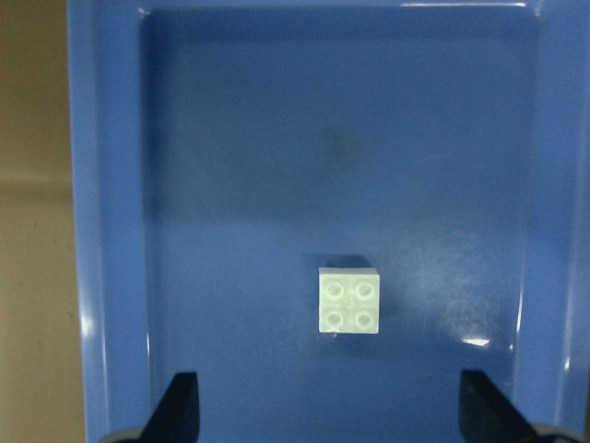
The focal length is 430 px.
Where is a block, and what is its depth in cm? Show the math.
Location: (348, 290)
Endpoints: (349, 268), (349, 332)
Span in the image = 332 - 268 = 64 px
Physical span ~ 3.6 cm
Distance = focal length * physical span / span in the image = 430 * 3.6 / 64 = 24.2 cm
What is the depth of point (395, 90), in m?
0.25
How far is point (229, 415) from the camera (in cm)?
27.3
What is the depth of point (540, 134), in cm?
23.7
